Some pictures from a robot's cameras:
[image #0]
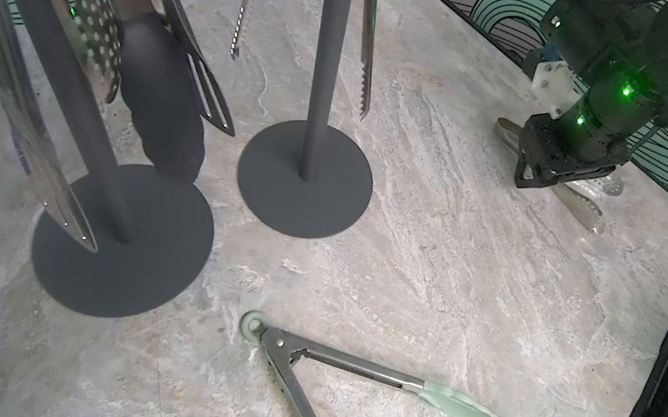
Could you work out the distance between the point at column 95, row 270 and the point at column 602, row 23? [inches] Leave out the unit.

18.6

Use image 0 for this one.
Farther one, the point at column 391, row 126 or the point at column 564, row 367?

point at column 391, row 126

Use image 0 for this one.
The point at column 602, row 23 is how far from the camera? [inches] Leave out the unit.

14.0

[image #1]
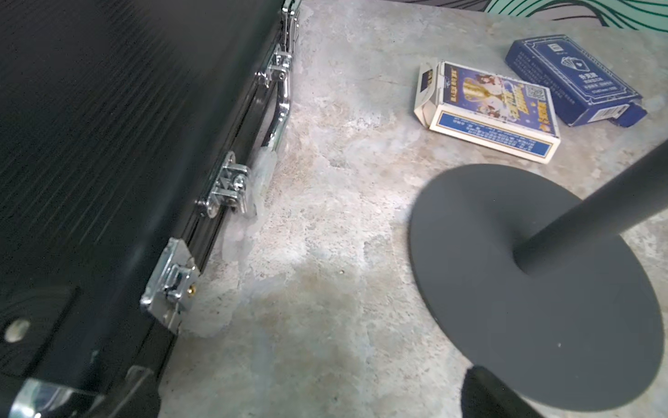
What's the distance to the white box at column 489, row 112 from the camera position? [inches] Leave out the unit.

9.3

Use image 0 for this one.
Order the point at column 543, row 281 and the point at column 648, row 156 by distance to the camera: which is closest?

point at column 543, row 281

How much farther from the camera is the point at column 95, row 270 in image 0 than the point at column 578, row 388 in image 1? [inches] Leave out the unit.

9.9

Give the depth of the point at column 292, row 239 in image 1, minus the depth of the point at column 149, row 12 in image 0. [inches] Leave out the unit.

-1.2

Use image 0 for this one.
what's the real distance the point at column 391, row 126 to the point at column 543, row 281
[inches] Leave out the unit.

9.5

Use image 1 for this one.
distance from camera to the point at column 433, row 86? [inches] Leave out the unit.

9.6

